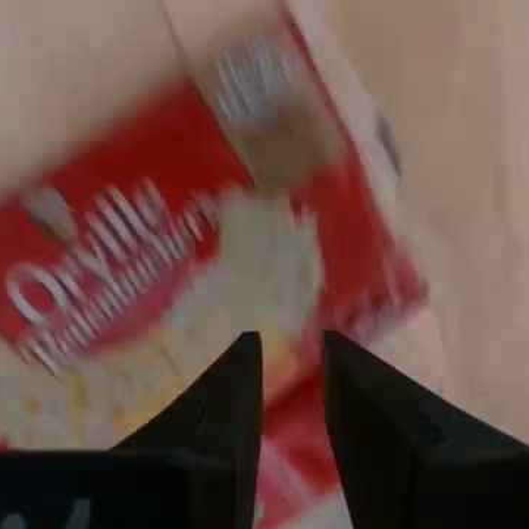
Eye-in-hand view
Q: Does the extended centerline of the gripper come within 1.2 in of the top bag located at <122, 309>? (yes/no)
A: no
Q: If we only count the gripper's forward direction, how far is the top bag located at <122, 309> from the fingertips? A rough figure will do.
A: roughly 3 cm
